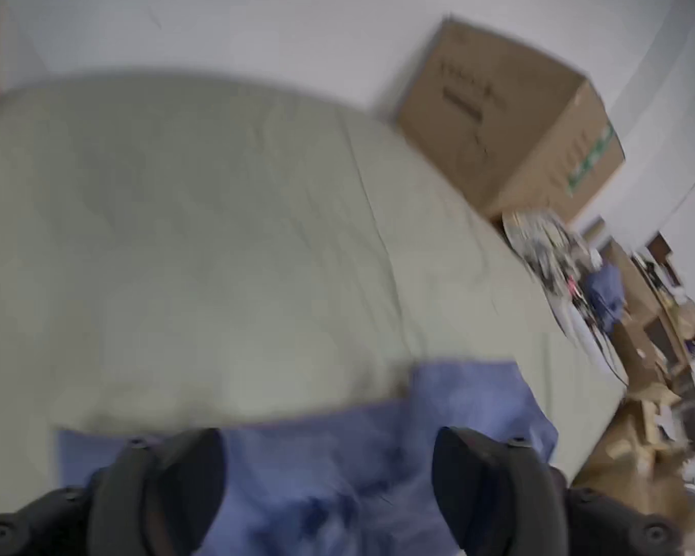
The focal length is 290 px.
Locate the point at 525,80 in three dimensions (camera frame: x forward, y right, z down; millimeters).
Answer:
(567, 480, -533)

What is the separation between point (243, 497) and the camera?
14.1 centimetres

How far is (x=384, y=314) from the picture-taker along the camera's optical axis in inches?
12.70

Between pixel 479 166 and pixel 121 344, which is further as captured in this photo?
pixel 479 166

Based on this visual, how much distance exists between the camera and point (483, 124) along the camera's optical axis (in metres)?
0.707

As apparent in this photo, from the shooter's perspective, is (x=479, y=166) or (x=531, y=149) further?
(x=479, y=166)

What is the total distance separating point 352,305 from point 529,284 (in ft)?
1.706

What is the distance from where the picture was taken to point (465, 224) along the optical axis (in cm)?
63.0

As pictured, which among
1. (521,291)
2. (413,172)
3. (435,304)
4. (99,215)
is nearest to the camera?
(99,215)

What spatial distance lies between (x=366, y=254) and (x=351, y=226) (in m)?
0.052

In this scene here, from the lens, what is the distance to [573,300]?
2.272ft

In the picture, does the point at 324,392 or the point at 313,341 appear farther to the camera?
the point at 313,341

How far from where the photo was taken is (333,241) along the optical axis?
36.4 cm

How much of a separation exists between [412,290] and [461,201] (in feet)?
1.563

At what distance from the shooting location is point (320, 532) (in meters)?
0.146

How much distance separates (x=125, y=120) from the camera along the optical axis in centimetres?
35.3

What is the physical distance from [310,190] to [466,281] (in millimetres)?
288

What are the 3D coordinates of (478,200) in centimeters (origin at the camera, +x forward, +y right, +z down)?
(73.8, 36.3, -21.7)

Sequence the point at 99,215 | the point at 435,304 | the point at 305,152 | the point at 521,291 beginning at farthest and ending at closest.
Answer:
the point at 521,291
the point at 305,152
the point at 435,304
the point at 99,215

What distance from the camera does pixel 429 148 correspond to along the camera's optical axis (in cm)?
89.2

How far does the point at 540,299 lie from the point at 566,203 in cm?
47.5

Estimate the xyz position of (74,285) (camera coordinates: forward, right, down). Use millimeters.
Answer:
(179, -240, 1)

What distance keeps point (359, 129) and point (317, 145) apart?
26.5 cm
